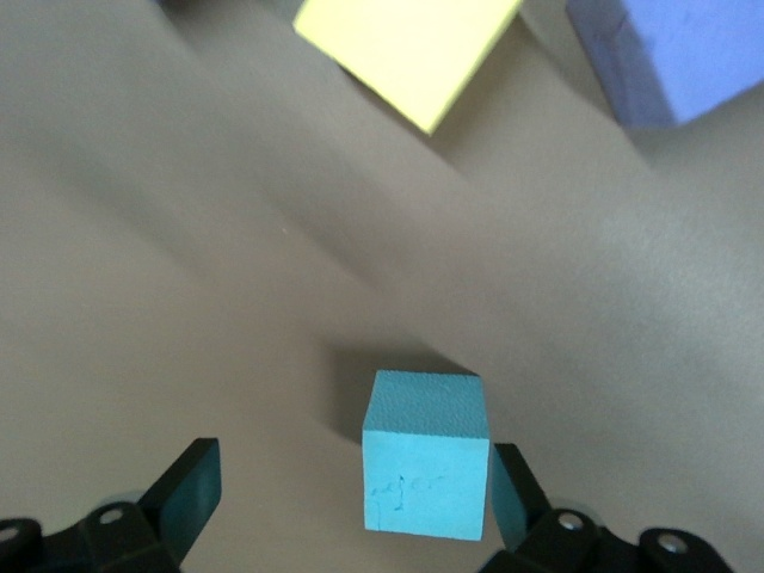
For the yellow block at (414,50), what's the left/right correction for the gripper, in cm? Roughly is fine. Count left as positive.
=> -2
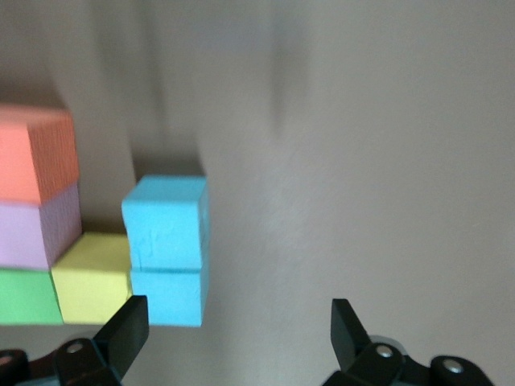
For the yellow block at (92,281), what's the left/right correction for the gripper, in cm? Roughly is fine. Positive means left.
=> 13
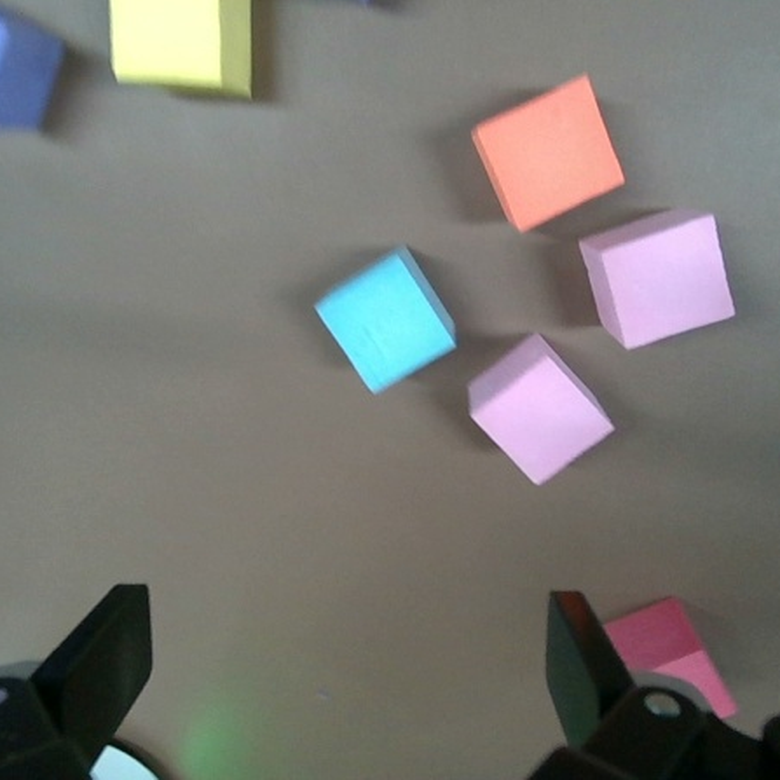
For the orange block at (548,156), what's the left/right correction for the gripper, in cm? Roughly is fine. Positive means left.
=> -9
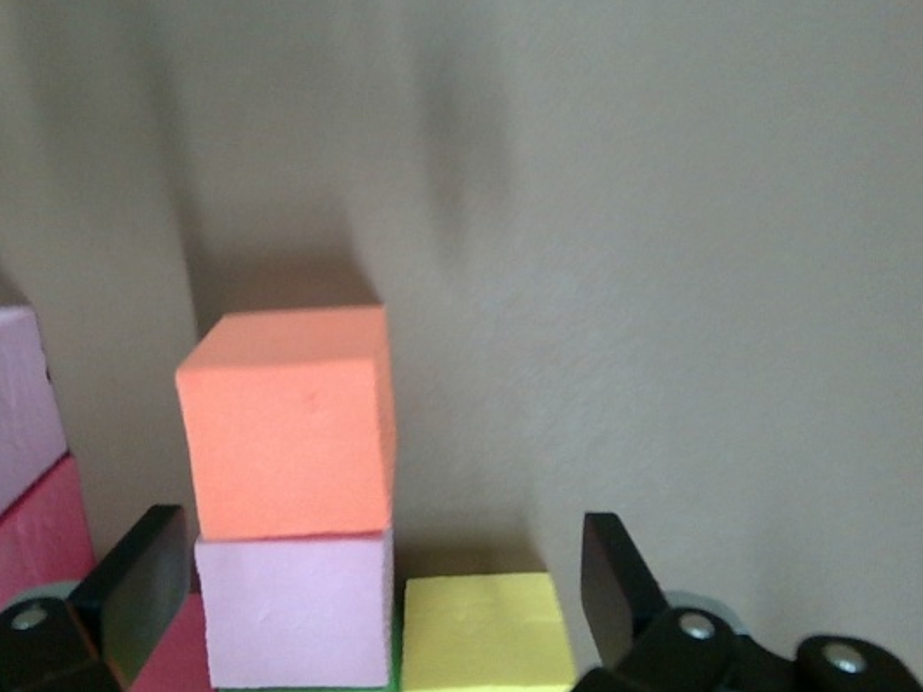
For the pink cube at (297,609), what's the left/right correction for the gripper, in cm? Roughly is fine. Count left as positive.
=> 3
